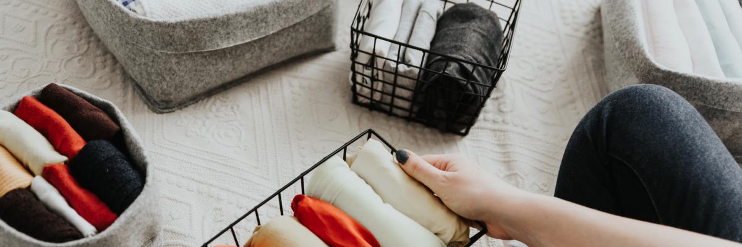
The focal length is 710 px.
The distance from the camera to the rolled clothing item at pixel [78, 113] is 0.87 m.
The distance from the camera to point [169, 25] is 1.01 m.
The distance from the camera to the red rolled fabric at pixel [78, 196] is 0.80 m.
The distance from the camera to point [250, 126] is 1.16 m.
